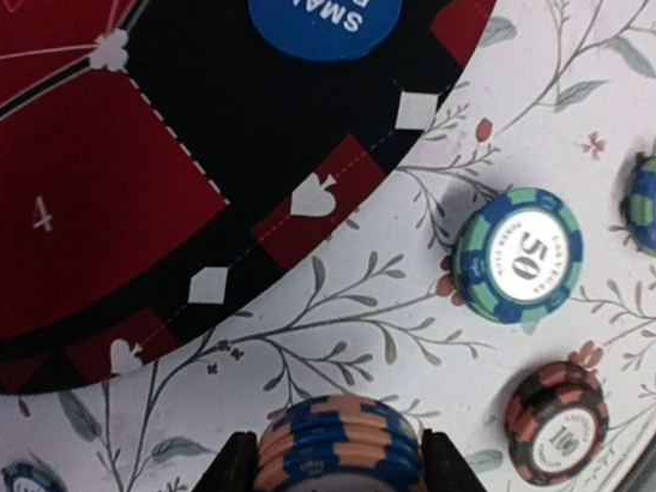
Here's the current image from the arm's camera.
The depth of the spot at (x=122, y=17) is 11.4cm.
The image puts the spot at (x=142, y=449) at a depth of 13.1cm.
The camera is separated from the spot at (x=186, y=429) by 13.0cm.
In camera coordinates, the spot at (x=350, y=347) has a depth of 12.7cm.
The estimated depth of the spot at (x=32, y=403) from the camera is 13.0cm.
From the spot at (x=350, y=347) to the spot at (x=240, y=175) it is 6.3cm.
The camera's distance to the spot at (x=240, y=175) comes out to 12.0cm.
